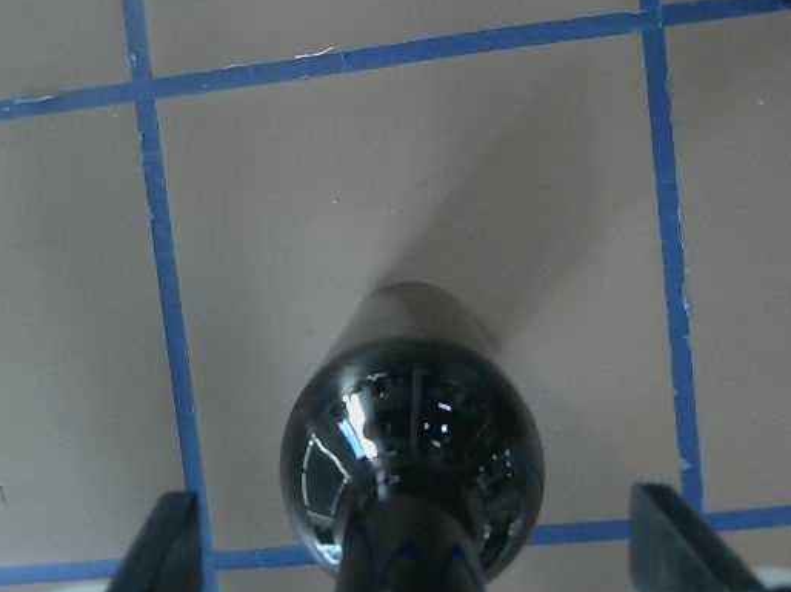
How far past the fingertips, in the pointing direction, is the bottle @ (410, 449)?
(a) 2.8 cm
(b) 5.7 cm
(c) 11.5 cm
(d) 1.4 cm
d
